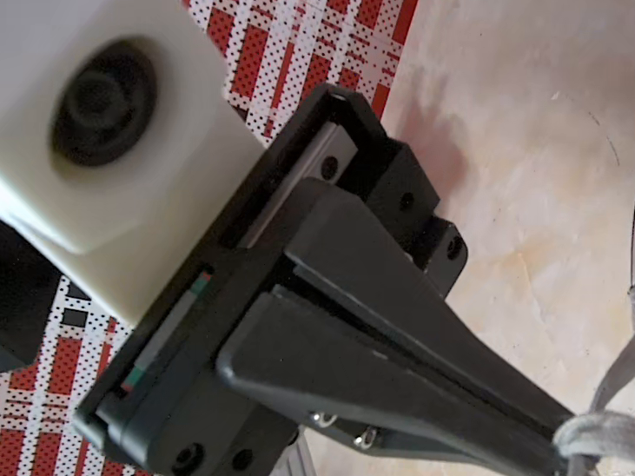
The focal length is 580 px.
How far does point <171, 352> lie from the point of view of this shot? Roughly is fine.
About 6 in.

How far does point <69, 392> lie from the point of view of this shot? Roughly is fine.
About 30 in.

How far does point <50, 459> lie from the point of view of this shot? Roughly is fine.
About 31 in.

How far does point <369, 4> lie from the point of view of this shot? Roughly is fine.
About 28 in.

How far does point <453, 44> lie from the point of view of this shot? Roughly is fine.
About 21 in.

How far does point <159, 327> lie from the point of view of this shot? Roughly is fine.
About 6 in.

